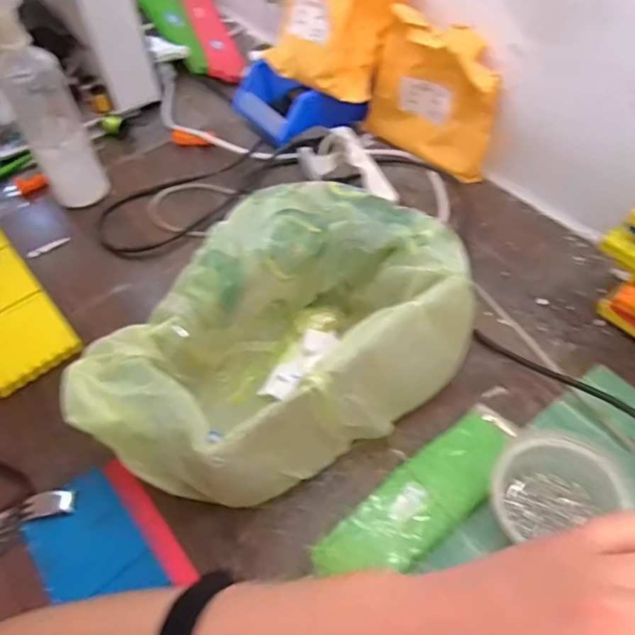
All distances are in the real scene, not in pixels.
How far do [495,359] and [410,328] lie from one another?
138 millimetres

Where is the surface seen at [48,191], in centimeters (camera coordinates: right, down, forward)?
(-35.7, -16.9, 75.1)

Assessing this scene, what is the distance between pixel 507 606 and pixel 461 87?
552 millimetres

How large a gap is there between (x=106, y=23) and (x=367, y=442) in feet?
2.193

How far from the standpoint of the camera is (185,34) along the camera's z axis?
0.934m

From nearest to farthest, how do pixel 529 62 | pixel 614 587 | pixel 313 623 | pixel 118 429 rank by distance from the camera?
pixel 614 587 < pixel 313 623 < pixel 118 429 < pixel 529 62

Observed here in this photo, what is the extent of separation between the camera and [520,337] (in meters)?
0.544

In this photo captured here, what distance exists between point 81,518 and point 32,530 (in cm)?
3.5

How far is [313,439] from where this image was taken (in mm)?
443

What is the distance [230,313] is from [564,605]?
0.333 m

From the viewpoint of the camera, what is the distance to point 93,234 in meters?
0.693

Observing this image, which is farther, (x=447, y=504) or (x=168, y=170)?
(x=168, y=170)

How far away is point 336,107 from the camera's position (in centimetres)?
73.6

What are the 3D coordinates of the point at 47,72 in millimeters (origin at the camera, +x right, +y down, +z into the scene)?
(-298, -272, 618)

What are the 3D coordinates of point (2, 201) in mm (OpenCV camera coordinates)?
(-420, -156, 756)

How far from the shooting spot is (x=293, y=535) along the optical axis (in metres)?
0.455

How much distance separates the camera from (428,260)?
1.503 ft

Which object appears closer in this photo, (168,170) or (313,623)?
(313,623)

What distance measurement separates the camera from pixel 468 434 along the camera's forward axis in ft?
1.547

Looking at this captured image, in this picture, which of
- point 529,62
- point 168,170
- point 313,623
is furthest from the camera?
point 168,170

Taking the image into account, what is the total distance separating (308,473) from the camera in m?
0.464

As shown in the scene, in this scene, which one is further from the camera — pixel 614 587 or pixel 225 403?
pixel 225 403

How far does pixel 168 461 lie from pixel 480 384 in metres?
0.283
